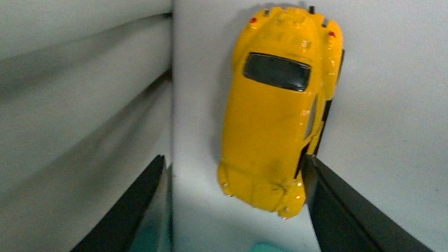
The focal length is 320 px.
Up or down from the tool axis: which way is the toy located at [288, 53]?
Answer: up
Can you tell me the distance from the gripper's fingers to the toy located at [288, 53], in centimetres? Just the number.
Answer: 4.5
